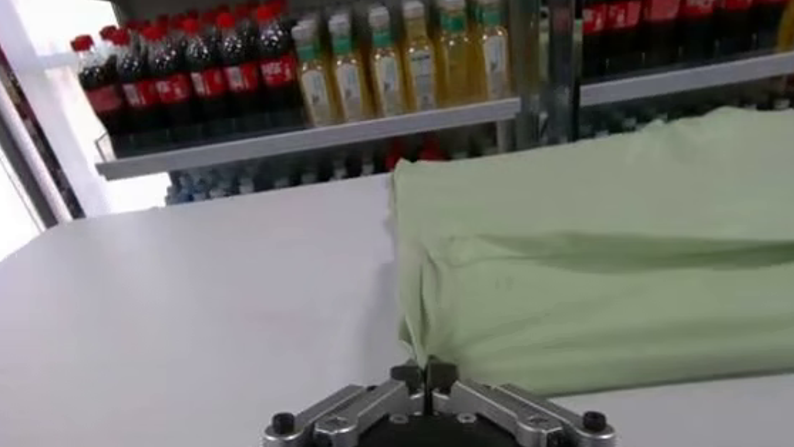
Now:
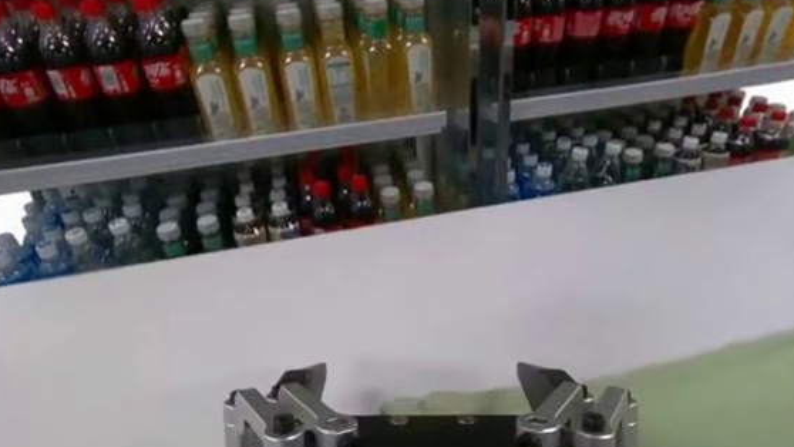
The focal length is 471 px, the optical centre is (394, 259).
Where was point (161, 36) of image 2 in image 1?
[275, 41]
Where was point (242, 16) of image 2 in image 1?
[341, 20]
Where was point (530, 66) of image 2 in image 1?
[604, 52]
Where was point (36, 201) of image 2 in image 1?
[174, 184]
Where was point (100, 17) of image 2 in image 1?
[231, 29]
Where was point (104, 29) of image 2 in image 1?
[233, 37]
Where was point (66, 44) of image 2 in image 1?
[205, 52]
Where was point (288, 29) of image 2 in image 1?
[378, 28]
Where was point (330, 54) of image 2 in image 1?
[414, 49]
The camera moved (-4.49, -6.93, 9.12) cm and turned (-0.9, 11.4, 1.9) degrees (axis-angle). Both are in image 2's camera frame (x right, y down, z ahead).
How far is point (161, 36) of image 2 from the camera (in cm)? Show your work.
Match in image 1: (275, 41)
Lens distortion: small
With the camera's turn undone = (275, 41) rotated by (0.9, -11.4, -1.9) degrees = (159, 21)
Parallax in y = 21 - 36 = -15 px
Pixels from centre = 21 - 259 = -238 px
Depth = (focal length × move down - pixels from centre × move ahead) / parallax = (471 × (-6.93) - (-238) × 9.12) / (-15) = (-3264.03 - (-2170.56)) / (-15) = -1093.47 / (-15) = 72.9 cm
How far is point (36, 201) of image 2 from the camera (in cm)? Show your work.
Match in image 1: (174, 184)
Lens distortion: small
With the camera's turn undone = (174, 184) rotated by (0.9, -11.4, -1.9) degrees = (42, 176)
Parallax in y = 176 - 201 = -25 px
Pixels from centre = 176 - 259 = -83 px
Depth = (focal length × move down - pixels from centre × move ahead) / parallax = (471 × (-6.93) - (-83) × 9.12) / (-25) = (-3264.03 - (-756.96)) / (-25) = -2507.07 / (-25) = 100.3 cm
